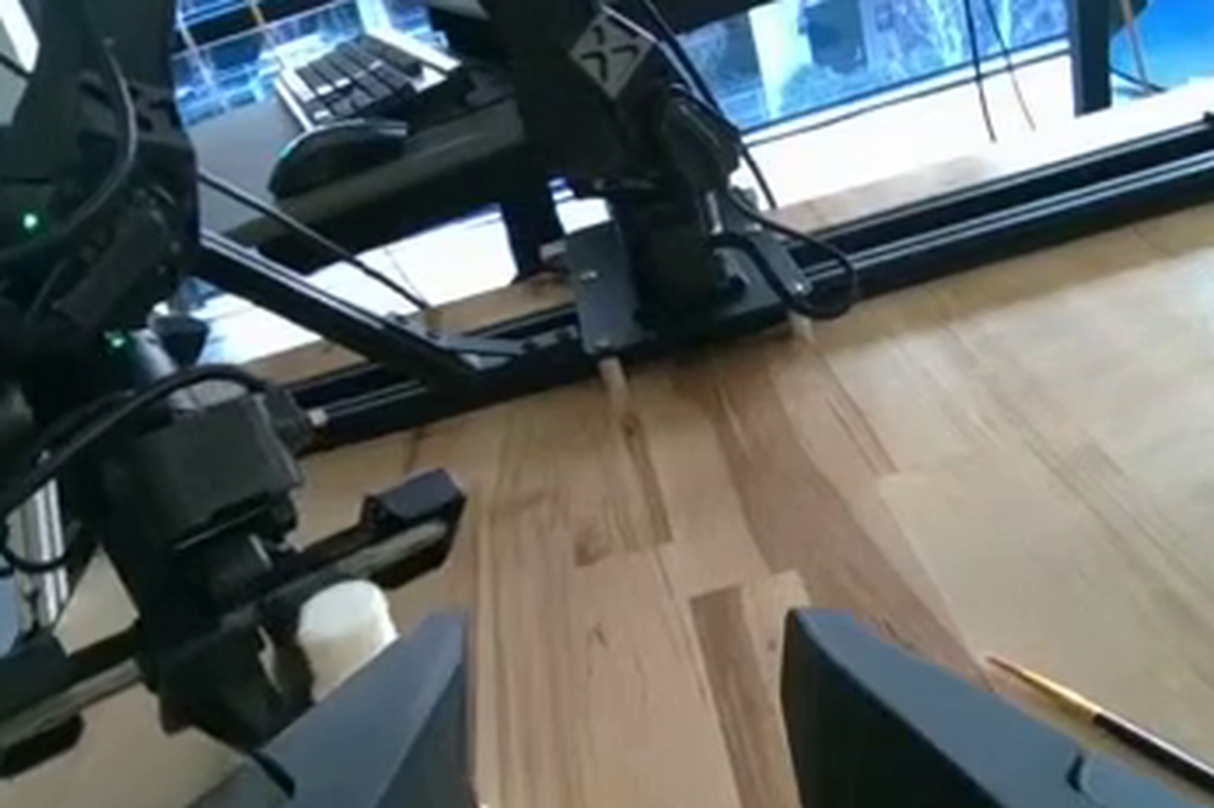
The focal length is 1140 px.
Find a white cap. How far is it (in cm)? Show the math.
Pixel: (327, 641)
Opposite edges: (308, 652), (382, 600)
Size in pixels = sqrt((382 - 308)^2 + (652 - 600)^2) = 90 px
Real size: about 3.0 cm
Depth = focal length * real size / size in pixels = 1140 * 3.0 / 90 = 38.0 cm
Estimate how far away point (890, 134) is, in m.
3.354
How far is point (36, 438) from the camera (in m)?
0.384
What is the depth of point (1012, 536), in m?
0.427
